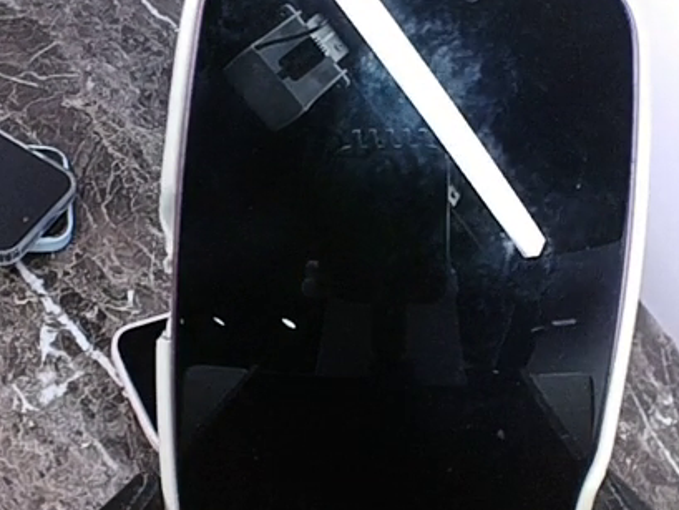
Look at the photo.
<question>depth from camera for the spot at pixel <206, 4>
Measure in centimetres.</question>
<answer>8.0 cm from the camera.</answer>
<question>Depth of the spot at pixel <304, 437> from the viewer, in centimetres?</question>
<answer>It's about 8.1 cm away.</answer>
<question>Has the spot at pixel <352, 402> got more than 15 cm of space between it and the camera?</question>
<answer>No</answer>
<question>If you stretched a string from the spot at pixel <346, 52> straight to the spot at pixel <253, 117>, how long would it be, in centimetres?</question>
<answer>Estimated: 1.6 cm.</answer>
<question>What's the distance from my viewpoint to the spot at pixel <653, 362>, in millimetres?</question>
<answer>Estimated at 477 mm.</answer>
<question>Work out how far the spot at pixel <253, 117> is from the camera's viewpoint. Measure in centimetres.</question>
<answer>Around 8.0 cm.</answer>
